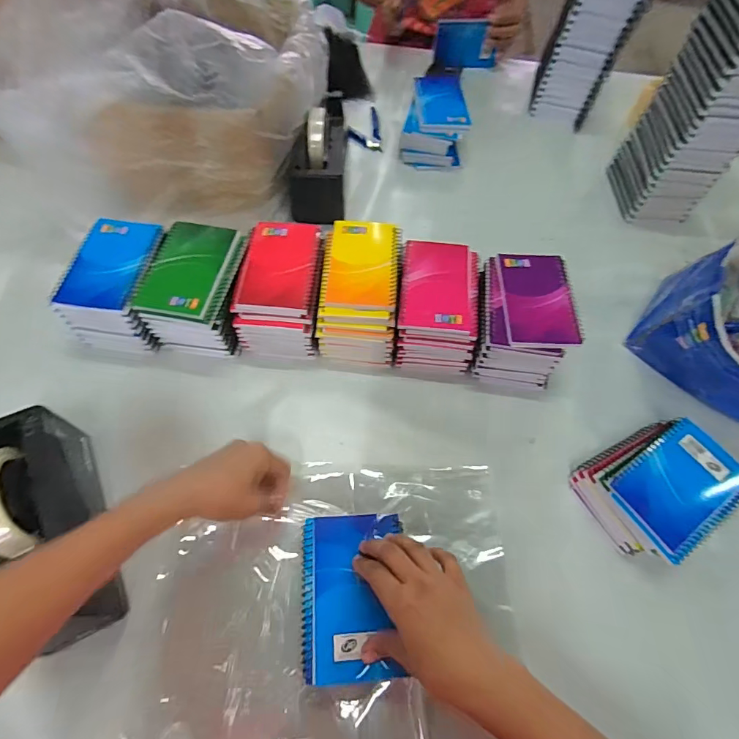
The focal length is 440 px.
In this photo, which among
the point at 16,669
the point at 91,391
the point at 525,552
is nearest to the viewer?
the point at 16,669

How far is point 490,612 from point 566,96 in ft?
2.846

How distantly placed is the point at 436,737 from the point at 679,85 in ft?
2.768

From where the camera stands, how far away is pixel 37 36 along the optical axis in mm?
516

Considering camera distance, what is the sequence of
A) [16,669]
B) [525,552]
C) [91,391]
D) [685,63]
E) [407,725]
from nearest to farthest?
[16,669] → [407,725] → [525,552] → [91,391] → [685,63]

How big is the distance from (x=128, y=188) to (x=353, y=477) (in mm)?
463

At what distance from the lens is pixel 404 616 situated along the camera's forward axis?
0.320 metres

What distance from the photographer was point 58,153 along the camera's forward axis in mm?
529

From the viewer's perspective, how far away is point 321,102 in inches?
25.86

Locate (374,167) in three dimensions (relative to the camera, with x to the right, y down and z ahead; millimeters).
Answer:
(9, -362, 784)

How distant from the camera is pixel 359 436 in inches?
20.28

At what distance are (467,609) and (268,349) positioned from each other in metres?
0.366

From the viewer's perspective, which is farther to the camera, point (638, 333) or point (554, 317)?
point (638, 333)

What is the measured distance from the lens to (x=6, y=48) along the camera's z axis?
0.498 meters

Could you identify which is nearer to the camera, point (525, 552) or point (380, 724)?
point (380, 724)

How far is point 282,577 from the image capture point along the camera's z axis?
40.6 centimetres

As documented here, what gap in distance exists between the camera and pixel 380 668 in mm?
362

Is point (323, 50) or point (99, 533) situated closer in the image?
point (99, 533)

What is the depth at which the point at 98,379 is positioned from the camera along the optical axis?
54.4 centimetres

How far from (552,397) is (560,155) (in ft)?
1.906

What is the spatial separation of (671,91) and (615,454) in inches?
20.92

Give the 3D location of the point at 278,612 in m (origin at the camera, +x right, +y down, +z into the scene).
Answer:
(-0.083, 0.222, 0.400)

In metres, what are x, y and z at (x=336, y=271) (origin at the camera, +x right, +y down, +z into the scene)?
(-0.039, -0.118, 0.525)
